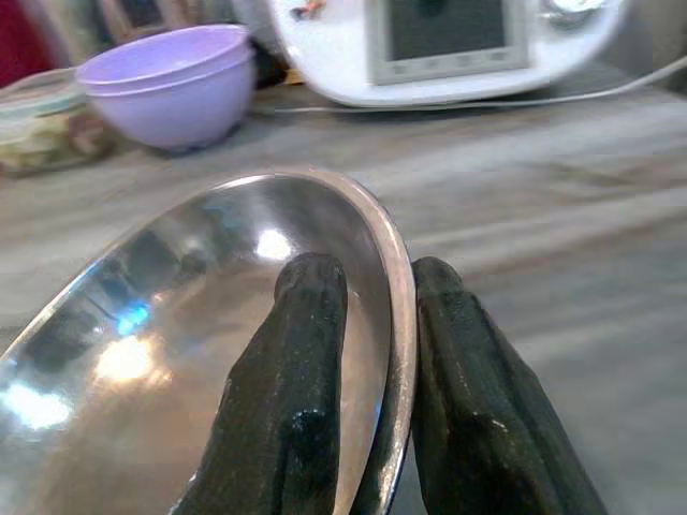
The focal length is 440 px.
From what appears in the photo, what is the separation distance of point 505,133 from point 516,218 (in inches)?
4.17

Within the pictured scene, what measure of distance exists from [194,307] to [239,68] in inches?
8.55

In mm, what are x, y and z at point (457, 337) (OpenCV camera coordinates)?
(18, 13, 69)

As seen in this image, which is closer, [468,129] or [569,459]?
[569,459]

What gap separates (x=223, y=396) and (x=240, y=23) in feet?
1.649

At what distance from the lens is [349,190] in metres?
0.126

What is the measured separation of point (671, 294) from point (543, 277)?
1.65 inches

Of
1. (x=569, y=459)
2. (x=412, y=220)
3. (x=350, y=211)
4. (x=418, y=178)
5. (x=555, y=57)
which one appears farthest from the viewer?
(x=555, y=57)

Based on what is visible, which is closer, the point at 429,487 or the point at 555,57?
the point at 429,487

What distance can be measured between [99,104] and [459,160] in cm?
27.0

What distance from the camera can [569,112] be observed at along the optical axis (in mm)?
303

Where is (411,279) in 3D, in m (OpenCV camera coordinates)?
(0.014, 0.006, 0.089)

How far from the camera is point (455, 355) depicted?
66mm

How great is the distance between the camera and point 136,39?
0.410 meters

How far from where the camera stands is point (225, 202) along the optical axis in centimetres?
16.6

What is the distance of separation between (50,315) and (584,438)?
0.603 ft

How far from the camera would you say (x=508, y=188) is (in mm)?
235

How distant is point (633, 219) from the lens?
194 mm

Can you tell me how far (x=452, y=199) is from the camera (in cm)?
23.5

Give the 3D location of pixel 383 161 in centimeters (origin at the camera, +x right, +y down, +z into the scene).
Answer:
(2.6, -6.0, 28.6)

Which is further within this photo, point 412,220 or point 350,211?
point 412,220

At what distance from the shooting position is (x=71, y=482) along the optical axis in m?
0.142

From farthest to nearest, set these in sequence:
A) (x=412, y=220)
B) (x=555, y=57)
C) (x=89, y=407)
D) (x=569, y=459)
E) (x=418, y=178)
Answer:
(x=555, y=57) > (x=418, y=178) > (x=412, y=220) > (x=89, y=407) > (x=569, y=459)
